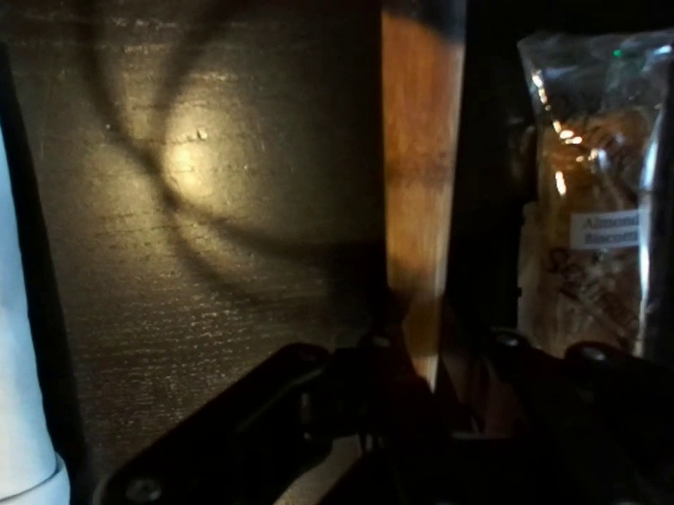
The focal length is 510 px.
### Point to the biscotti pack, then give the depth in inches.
[599, 193], 5.6 inches

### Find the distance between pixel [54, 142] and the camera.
6.3 inches

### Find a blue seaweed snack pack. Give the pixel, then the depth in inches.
I can't answer that: there isn't a blue seaweed snack pack in the photo.

